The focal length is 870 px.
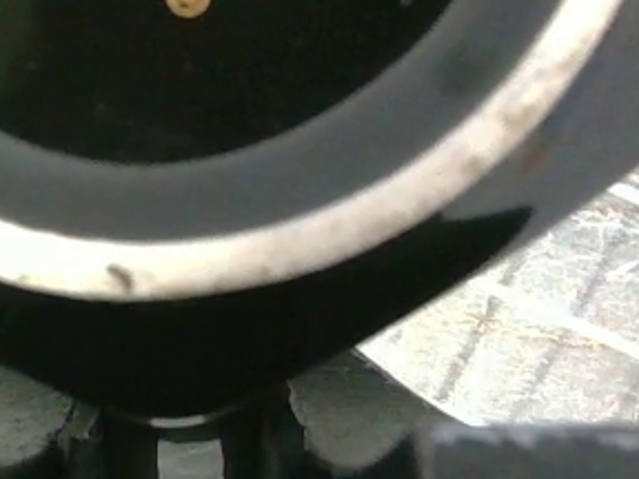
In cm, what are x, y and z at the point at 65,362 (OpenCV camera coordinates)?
(-2.2, 1.1, 7.3)

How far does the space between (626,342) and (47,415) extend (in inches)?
7.09

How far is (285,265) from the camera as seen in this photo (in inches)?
2.80

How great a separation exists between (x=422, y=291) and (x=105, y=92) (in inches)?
1.26

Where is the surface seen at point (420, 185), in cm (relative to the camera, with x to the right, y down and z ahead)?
(0.8, -0.5, 7.2)

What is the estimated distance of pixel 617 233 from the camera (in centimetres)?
21.7

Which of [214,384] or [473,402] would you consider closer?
[214,384]

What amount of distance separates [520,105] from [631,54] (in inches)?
0.40

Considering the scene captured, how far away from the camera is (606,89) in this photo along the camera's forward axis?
0.243 feet

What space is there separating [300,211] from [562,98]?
23mm

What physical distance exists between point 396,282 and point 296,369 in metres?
0.012

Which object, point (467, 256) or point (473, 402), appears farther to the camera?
point (473, 402)

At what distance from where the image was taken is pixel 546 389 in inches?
9.02

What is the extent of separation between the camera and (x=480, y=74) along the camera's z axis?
2.87 inches

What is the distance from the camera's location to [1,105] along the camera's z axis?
6.9 cm

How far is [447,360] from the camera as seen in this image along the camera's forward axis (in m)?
0.225

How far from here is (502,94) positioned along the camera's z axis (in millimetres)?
72

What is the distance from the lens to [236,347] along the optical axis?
0.075 meters

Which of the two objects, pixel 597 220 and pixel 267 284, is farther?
pixel 597 220

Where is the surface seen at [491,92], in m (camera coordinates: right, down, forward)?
(0.014, -0.012, 0.072)
